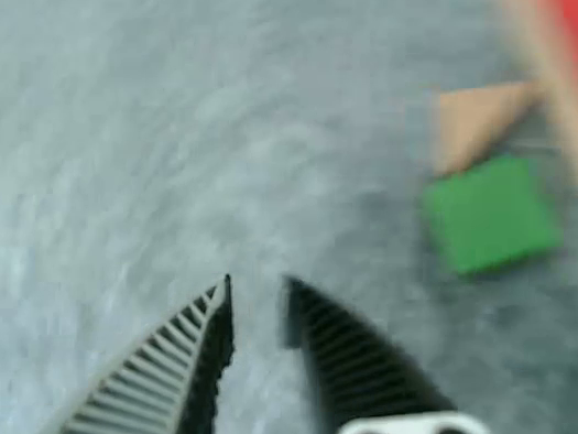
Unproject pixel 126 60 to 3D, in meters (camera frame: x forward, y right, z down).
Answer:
(0.231, -0.076, -0.073)

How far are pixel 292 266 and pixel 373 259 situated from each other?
3.1cm

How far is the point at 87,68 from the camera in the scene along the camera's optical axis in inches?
9.23

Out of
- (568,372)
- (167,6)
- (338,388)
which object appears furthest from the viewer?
(167,6)

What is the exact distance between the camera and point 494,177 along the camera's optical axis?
17.3cm

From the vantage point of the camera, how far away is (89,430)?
3.07 inches

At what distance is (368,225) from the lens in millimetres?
190

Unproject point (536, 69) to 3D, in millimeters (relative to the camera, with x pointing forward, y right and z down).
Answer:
(184, 90, -53)

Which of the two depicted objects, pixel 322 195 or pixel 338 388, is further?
pixel 322 195

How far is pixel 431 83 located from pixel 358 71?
0.029m

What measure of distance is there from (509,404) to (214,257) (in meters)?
0.118

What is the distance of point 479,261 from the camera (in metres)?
0.171

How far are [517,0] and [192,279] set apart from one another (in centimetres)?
16.5

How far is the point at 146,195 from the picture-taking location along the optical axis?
0.701 feet

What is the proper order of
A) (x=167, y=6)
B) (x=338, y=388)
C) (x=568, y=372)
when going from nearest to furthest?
1. (x=338, y=388)
2. (x=568, y=372)
3. (x=167, y=6)

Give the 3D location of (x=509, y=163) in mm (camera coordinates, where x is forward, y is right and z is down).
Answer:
(173, 75, -18)

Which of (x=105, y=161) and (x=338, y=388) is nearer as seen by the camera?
(x=338, y=388)

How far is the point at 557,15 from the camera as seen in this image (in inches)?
7.07

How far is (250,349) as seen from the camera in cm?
19.3

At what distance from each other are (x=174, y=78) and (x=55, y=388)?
144 mm

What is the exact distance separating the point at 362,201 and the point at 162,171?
0.087 m

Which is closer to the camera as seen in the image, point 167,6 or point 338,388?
point 338,388

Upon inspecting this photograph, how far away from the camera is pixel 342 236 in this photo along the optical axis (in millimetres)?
192
